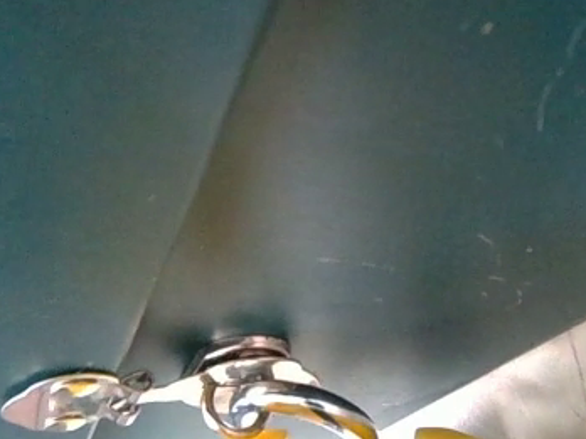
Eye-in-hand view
Query: Depth to the box at (484, 59), please.
Result: 44 mm
Query: How far away does pixel (553, 333) sit from the point where this was shot?
Result: 91 mm
Query: What's the distance from my viewpoint to pixel (516, 286)?
Result: 75 mm
Query: What is the depth value of pixel (324, 317)?
Result: 77 mm
